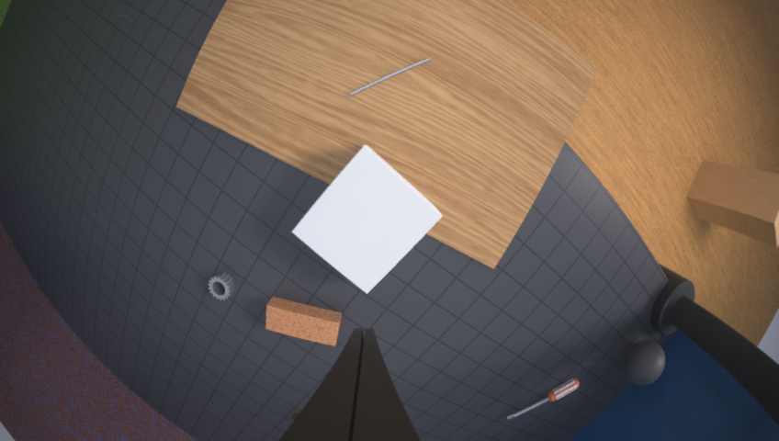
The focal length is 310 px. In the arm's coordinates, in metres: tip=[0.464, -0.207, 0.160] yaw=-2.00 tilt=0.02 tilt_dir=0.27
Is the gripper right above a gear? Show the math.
Gear: at (219, 288)
Where the gripper would land: (375, 249)
Error right in the picture: about -0.174 m
Error up in the picture: about -0.060 m
Picture right, in the arm's axes = (cos(yaw), sin(yaw)) = (cos(-2.00), sin(-2.00)) = (-0.416, -0.909)
Picture up, in the arm's axes = (-sin(yaw), cos(yaw)) = (0.909, -0.416)
Move = error right * picture right + error up * picture up = -0.174 * (-0.416, -0.909) + (-0.060) * (0.909, -0.416) = (0.018, 0.183) m
Target = tip + move = (0.464, -0.207) + (0.018, 0.183) = (0.482, -0.024) m
Distance to move = sqrt(0.018^2 + 0.183^2) = 0.184 m
Lined up (within 0.02 m)? 0.184 >= 0.02, so no
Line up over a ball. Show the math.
Ball: at (644, 362)
Where the gripper would land: (375, 249)
Error right in the picture: about 0.349 m
Error up in the picture: about -0.168 m
Picture right, in the arm's axes = (cos(yaw), sin(yaw)) = (cos(-2.00), sin(-2.00)) = (-0.416, -0.909)
Picture up, in the arm's axes = (-sin(yaw), cos(yaw)) = (0.909, -0.416)
Move = error right * picture right + error up * picture up = 0.349 * (-0.416, -0.909) + (-0.168) * (0.909, -0.416) = (-0.298, -0.247) m
Target = tip + move = (0.464, -0.207) + (-0.298, -0.247) = (0.166, -0.454) m
Distance to move = sqrt((-0.298)^2 + (-0.247)^2) = 0.387 m
Lined up before the move (within 0.02 m)? 0.387 >= 0.02, so no
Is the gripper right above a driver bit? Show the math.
Driver bit: at (389, 76)
Where the gripper would land: (375, 249)
Error right in the picture: about 0.012 m
Error up in the picture: about 0.142 m
Picture right, in the arm's axes = (cos(yaw), sin(yaw)) = (cos(-2.00), sin(-2.00)) = (-0.416, -0.909)
Picture up, in the arm's axes = (-sin(yaw), cos(yaw)) = (0.909, -0.416)
Move = error right * picture right + error up * picture up = 0.012 * (-0.416, -0.909) + 0.142 * (0.909, -0.416) = (0.124, -0.070) m
Target = tip + move = (0.464, -0.207) + (0.124, -0.070) = (0.588, -0.277) m
Distance to move = sqrt(0.124^2 + (-0.070)^2) = 0.142 m
Lined up (within 0.02 m)? 0.142 >= 0.02, so no
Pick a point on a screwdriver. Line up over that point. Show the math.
Screwdriver: at (550, 396)
Where the gripper would land: (375, 249)
Error right in the picture: about 0.228 m
Error up in the picture: about -0.228 m
Picture right, in the arm's axes = (cos(yaw), sin(yaw)) = (cos(-2.00), sin(-2.00)) = (-0.416, -0.909)
Picture up, in the arm's axes = (-sin(yaw), cos(yaw)) = (0.909, -0.416)
Move = error right * picture right + error up * picture up = 0.228 * (-0.416, -0.909) + (-0.228) * (0.909, -0.416) = (-0.302, -0.112) m
Target = tip + move = (0.464, -0.207) + (-0.302, -0.112) = (0.162, -0.319) m
Distance to move = sqrt((-0.302)^2 + (-0.112)^2) = 0.322 m
Lined up before the move (within 0.02 m)? 0.322 >= 0.02, so no
